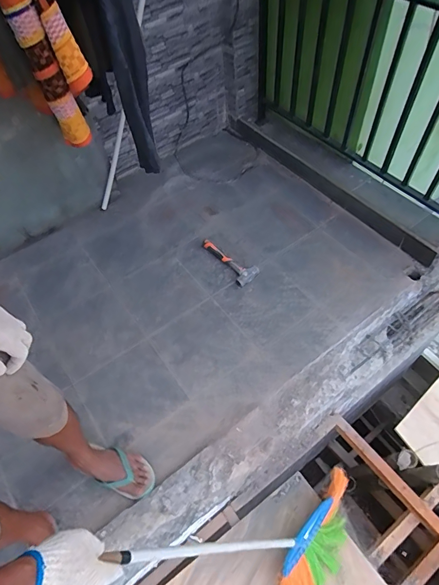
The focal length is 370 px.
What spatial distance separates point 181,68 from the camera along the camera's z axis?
150.5 cm

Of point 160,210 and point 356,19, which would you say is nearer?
point 356,19

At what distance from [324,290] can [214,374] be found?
534mm

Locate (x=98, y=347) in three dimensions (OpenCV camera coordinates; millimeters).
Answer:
(-437, 198, 1337)

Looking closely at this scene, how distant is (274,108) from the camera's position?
1.60 m

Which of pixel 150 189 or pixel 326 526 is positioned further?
pixel 150 189

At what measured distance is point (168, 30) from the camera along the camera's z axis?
4.550 ft

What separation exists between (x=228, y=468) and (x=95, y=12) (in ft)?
3.99

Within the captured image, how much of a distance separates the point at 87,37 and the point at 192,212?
82.7cm

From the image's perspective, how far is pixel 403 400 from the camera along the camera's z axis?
7.203ft

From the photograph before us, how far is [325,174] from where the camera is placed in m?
1.55

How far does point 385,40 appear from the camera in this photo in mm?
1023

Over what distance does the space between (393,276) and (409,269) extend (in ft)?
0.20

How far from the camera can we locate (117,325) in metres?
1.38

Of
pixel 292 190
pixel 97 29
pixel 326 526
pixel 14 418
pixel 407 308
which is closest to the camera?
pixel 14 418

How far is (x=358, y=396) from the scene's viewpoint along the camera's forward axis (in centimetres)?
145.7

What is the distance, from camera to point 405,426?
140.5cm

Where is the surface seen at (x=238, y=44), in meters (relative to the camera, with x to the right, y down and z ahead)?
(0.076, -0.982, 1.465)

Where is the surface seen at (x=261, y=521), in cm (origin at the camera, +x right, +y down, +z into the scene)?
(12.7, 69.1, 111.6)

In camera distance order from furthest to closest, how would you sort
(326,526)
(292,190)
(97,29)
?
(292,190) → (326,526) → (97,29)

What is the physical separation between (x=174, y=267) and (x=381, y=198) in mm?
861

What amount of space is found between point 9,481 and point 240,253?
1093mm
